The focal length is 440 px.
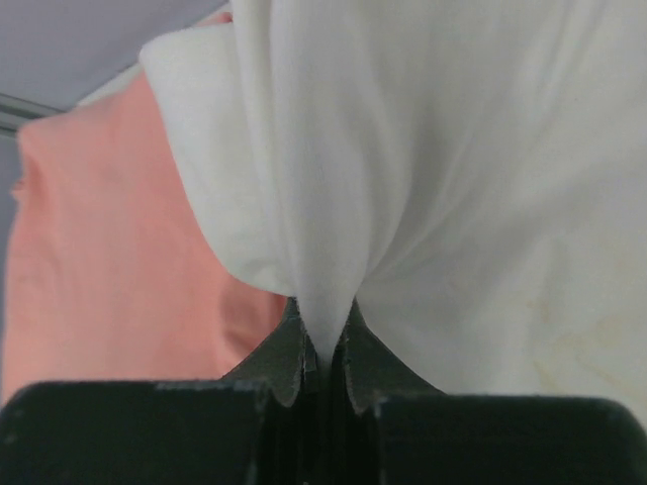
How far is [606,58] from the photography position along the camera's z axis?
184 mm

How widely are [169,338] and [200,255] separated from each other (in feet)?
0.173

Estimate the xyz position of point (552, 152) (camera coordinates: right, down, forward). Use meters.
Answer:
(0.102, -0.040, 0.192)

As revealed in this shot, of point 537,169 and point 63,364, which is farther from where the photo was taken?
point 63,364

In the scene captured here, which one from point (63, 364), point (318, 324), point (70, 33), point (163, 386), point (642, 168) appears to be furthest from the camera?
point (70, 33)

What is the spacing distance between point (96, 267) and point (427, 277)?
0.209m

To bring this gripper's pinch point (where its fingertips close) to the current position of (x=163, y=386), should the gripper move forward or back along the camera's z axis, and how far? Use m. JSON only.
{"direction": "back", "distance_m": 0.115}

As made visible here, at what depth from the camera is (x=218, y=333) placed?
22.9 cm

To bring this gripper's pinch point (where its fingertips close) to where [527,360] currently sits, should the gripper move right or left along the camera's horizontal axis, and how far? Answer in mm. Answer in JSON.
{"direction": "right", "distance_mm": 91}

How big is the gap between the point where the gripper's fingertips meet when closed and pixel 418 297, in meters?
0.068

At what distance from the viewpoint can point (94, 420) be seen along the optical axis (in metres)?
0.032

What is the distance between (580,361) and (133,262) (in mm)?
245

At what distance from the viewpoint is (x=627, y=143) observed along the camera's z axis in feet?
0.600

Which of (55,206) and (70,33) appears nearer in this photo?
(55,206)

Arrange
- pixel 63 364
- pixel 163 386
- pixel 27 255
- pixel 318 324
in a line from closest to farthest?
pixel 163 386, pixel 318 324, pixel 63 364, pixel 27 255

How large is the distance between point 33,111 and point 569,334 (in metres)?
0.496

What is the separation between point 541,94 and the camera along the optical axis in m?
0.190

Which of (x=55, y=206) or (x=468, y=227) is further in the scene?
(x=55, y=206)

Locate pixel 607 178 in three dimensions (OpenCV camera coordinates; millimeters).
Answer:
(123, -28, 185)

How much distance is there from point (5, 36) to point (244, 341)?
30.4 cm

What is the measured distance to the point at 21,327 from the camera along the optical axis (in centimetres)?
30.5

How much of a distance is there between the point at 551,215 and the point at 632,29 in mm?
84

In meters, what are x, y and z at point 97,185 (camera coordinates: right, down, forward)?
(-0.147, -0.037, 0.285)

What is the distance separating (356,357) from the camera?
87 mm

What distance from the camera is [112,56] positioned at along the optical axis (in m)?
0.373

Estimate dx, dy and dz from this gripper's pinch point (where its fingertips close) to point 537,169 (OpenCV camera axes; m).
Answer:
(0.095, -0.052, 0.045)

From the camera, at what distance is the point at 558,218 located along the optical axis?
0.192m
